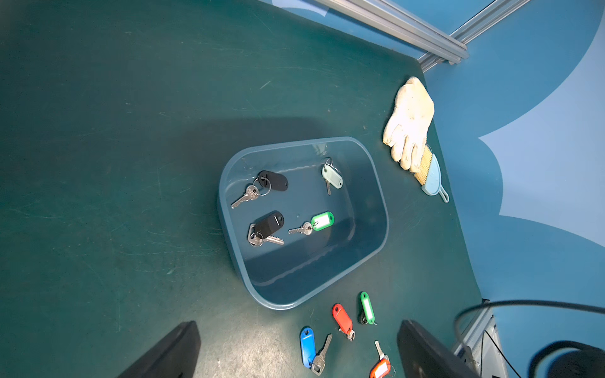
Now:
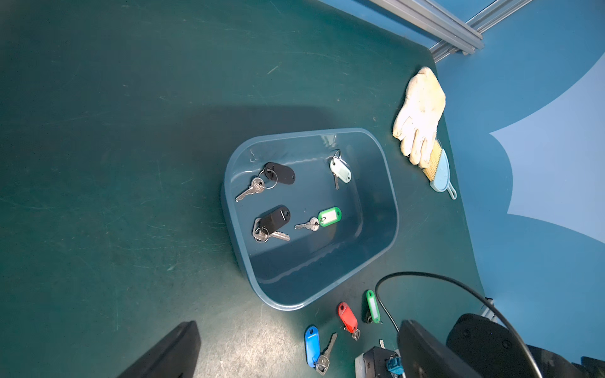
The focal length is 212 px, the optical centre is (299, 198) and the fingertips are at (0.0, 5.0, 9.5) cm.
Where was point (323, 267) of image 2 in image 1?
[316, 269]
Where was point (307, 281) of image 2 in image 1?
[300, 282]
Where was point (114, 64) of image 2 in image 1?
[118, 85]
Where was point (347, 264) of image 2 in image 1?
[339, 265]
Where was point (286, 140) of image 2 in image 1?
[279, 150]
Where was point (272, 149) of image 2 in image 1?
[265, 158]
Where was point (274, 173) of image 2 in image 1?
[268, 181]
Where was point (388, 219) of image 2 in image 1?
[379, 223]
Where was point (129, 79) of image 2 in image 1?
[132, 97]
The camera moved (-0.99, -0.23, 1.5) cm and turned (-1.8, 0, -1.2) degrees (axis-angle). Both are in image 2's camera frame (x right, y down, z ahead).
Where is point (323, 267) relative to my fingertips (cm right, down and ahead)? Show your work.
In image 1: (316, 269)
Lens distortion: small
Without the rotation = (316, 269) rotated by (1.8, 0, 1.2) degrees = (314, 262)
Disparity in x = 314 - 323 = -9 px, too small to triangulate
Depth ≈ 28.7 cm
Right of the camera ≈ 3.3 cm
Down from the camera ≈ 8.7 cm
From the fingertips = (right, down, depth) - fingertips = (3.3, 8.7, 28.7) - (0.0, 5.0, 9.5) = (3.3, 3.7, 19.2) cm
Is that point where the fingertips would close? no
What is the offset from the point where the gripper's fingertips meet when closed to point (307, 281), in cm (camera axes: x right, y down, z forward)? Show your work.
In image 1: (300, 282)
Lens distortion: small
Without the rotation = (300, 282) rotated by (1.8, 0, 1.2) degrees = (298, 274)
Disparity in x = 298 - 307 = -9 px, too small to triangulate
Depth ≈ 26.0 cm
Right of the camera ≈ 0.9 cm
Down from the camera ≈ 9.4 cm
From the fingertips = (right, down, depth) - fingertips = (0.9, 9.4, 26.0) - (0.0, 5.0, 9.5) = (0.9, 4.4, 16.5) cm
Is that point where the fingertips would close? no
